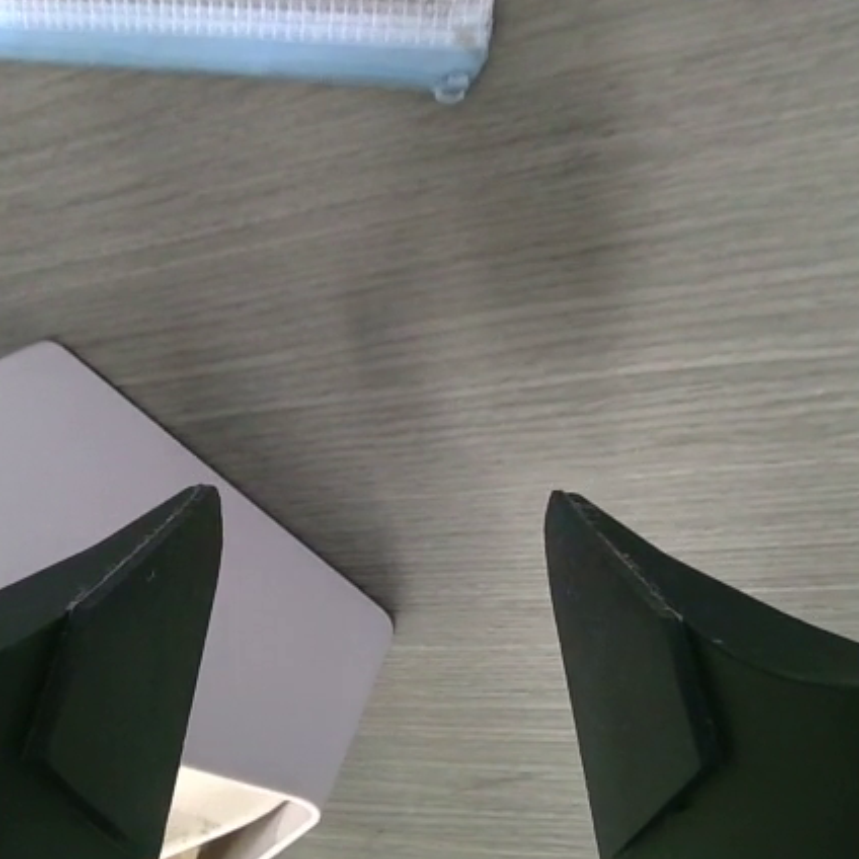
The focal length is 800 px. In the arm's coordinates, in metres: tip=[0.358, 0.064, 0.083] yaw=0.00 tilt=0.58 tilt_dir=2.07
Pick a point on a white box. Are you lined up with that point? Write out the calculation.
White box: at (11, 466)
Where the gripper would land: (459, 387)
Error right in the image ~ -0.097 m
Error up in the image ~ -0.012 m
Image right, in the arm's axes = (cos(yaw), sin(yaw)) = (cos(0.00), sin(0.00)) = (1.000, 0.000)
Image up, in the arm's axes = (-sin(yaw), cos(yaw)) = (0.000, 1.000)
Move = error right * image right + error up * image up = -0.097 * (1.000, 0.000) + (-0.012) * (0.000, 1.000) = (-0.097, -0.012) m
Goal = tip + move = (0.358, 0.064) + (-0.097, -0.012) = (0.261, 0.052) m
Distance to move = sqrt((-0.097)**2 + (-0.012)**2) = 0.098 m
Lined up (within 0.02 m)? 0.098 >= 0.02, so no
